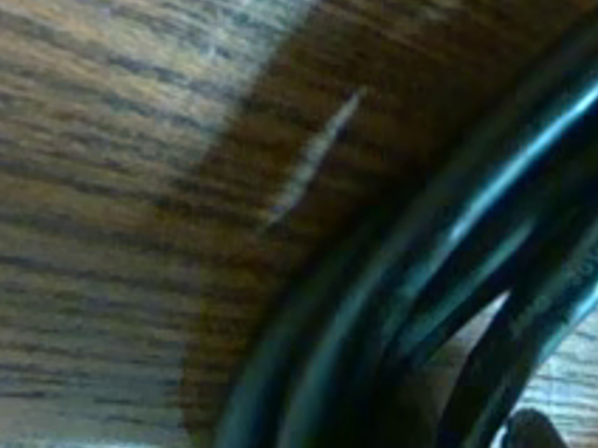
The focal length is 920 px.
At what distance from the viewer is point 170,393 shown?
82 millimetres

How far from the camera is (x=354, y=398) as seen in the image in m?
0.08

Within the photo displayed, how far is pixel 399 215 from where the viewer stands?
73 mm

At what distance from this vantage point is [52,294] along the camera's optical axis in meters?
0.07

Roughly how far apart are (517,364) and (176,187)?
3.3 centimetres

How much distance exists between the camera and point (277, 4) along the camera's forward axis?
2.44 inches

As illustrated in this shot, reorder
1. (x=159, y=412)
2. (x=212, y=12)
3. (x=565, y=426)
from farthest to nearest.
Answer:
(x=565, y=426)
(x=159, y=412)
(x=212, y=12)

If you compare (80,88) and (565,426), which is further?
(565,426)

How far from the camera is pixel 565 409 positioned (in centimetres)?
11.0

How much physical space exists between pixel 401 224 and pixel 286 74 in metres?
0.02

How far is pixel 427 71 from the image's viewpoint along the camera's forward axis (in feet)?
0.23

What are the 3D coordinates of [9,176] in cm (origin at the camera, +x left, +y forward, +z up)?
(1.8, 6.4, 0.3)

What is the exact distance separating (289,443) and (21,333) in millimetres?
25

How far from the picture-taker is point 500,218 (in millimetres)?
74

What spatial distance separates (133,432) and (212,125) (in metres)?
0.03

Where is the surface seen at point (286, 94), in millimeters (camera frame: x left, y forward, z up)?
(1, 67, 9)

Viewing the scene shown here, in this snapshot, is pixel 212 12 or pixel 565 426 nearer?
pixel 212 12

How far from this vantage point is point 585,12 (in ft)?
0.23

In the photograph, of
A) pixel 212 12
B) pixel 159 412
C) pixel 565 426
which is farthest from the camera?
pixel 565 426

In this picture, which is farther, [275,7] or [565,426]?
[565,426]

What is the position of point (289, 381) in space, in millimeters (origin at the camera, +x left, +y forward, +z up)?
(0, 81, -13)

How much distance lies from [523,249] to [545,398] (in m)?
0.04
